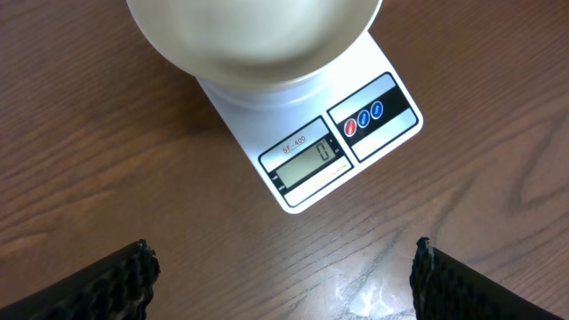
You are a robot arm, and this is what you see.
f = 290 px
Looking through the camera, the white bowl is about two hundred forty-one millimetres away.
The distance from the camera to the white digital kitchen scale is two hundred fifty-three millimetres.
